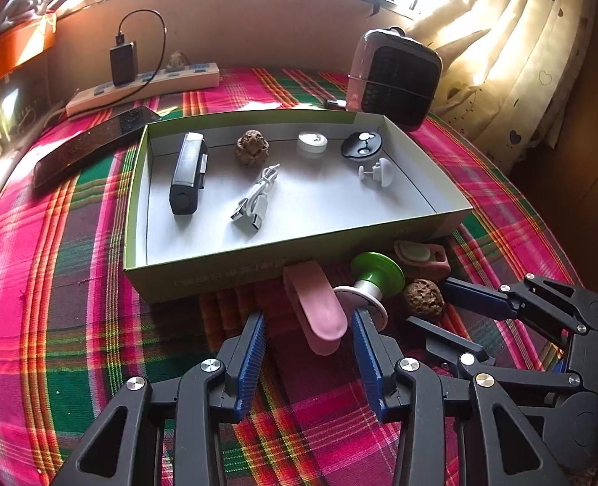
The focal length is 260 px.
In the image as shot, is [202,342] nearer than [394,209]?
Yes

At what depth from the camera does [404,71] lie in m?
0.241

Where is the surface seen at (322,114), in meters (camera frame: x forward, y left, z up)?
(0.227, -0.022, 0.123)

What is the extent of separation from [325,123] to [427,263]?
167 millimetres

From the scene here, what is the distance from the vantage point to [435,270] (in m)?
0.151

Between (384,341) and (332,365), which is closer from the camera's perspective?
(384,341)

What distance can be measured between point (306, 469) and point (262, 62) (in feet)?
1.946

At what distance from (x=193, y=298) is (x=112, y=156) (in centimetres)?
18.2

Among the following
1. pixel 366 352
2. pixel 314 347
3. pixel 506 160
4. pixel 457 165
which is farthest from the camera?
pixel 506 160

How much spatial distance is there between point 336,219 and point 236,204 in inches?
2.84

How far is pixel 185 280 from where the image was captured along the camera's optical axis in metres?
0.116

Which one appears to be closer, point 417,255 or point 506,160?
point 417,255

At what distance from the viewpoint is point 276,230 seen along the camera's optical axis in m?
0.168

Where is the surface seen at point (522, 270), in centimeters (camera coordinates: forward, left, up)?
(19.7, -23.5, -2.7)

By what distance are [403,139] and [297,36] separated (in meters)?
0.379

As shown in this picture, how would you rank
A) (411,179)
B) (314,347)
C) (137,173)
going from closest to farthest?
1. (314,347)
2. (137,173)
3. (411,179)

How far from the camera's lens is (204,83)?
1.026ft

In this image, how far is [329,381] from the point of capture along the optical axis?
4.60 inches

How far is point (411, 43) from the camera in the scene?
0.218m

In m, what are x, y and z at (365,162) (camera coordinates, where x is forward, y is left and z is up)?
(0.239, -0.064, 0.079)

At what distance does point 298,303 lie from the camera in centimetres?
12.1

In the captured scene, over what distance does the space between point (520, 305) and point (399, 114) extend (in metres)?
0.267

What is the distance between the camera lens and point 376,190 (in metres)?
0.215
